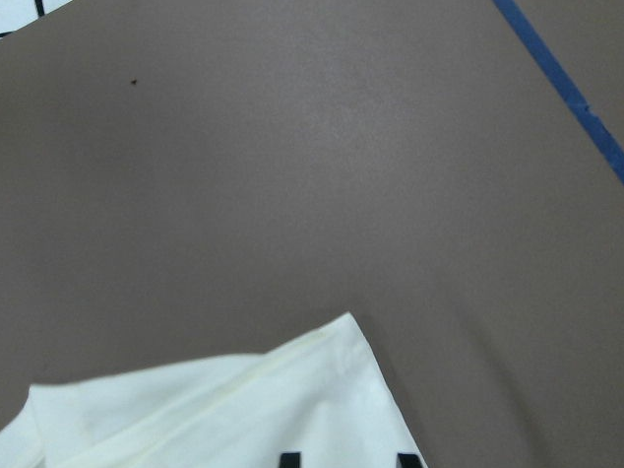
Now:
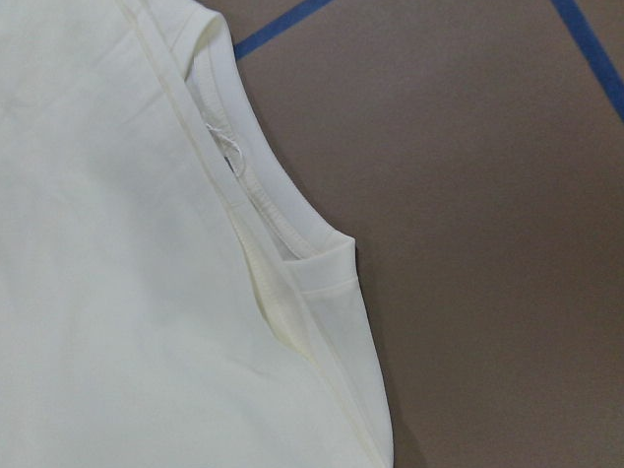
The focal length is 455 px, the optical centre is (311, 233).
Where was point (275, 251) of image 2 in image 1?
out of view
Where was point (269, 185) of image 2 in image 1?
out of view
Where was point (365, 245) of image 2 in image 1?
out of view
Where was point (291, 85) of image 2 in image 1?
out of view
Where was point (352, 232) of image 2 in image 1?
out of view
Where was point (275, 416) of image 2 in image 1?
out of view
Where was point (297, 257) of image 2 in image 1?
out of view
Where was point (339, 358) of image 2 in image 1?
out of view
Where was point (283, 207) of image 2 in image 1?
out of view
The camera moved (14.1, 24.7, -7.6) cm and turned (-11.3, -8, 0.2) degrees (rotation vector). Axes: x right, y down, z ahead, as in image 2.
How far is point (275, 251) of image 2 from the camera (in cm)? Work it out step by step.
In image 1: out of view, so can't triangulate
Estimated depth ≈ 28.2 cm
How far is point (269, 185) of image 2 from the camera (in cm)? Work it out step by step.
In image 1: out of view, so can't triangulate
Estimated depth ≈ 28.4 cm
